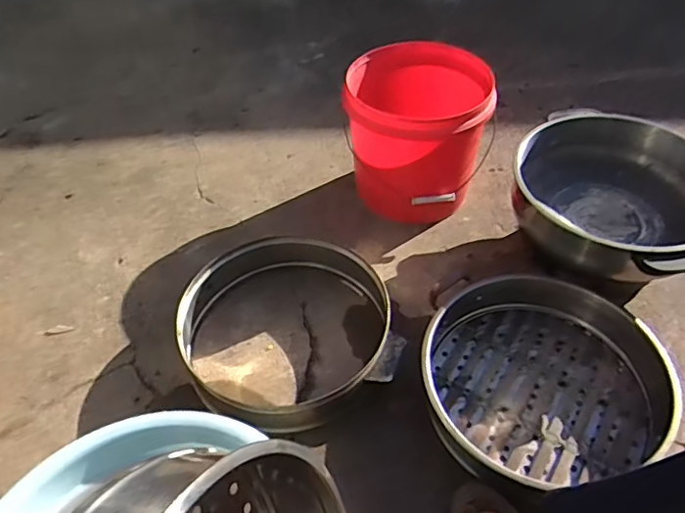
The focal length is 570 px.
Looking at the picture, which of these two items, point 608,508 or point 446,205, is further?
point 446,205

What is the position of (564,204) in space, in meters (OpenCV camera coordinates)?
(0.373, -0.088, 0.951)

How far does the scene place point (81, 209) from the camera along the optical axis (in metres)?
1.096

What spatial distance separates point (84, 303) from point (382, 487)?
0.567m

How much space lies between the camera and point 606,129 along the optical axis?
0.900 meters

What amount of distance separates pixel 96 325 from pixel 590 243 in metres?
0.760

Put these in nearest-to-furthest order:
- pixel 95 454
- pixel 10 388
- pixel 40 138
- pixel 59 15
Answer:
pixel 95 454 < pixel 10 388 < pixel 40 138 < pixel 59 15

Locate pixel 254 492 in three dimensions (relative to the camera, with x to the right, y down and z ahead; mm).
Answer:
(-76, 204, 488)

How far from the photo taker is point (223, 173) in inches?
45.48

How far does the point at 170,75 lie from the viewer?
141.8 centimetres

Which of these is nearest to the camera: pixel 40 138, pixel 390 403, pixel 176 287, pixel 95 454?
pixel 95 454

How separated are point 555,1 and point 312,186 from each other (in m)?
0.883

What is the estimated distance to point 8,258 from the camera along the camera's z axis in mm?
1022

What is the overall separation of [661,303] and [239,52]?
1165mm

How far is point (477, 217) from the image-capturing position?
1049 millimetres

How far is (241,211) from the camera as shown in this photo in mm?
1058

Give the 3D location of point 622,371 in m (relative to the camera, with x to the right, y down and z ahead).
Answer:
(0.400, 0.164, 0.807)

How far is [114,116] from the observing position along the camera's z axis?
128.2 cm

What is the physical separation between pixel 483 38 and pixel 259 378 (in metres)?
0.981

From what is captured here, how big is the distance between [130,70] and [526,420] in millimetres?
1254

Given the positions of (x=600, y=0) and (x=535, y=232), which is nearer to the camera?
(x=535, y=232)

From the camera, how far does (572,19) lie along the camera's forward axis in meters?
1.427

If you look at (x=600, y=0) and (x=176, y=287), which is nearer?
(x=176, y=287)
